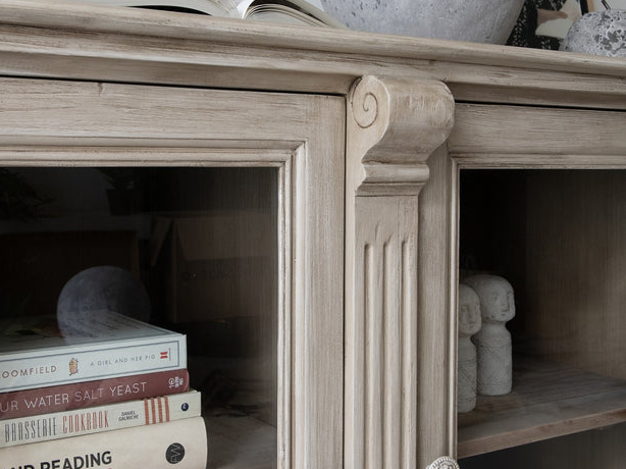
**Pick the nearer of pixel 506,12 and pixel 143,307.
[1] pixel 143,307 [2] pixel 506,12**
1

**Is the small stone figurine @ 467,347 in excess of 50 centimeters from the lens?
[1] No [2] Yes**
2

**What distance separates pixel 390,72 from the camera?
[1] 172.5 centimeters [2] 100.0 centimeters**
2

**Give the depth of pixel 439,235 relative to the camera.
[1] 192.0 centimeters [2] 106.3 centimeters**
2

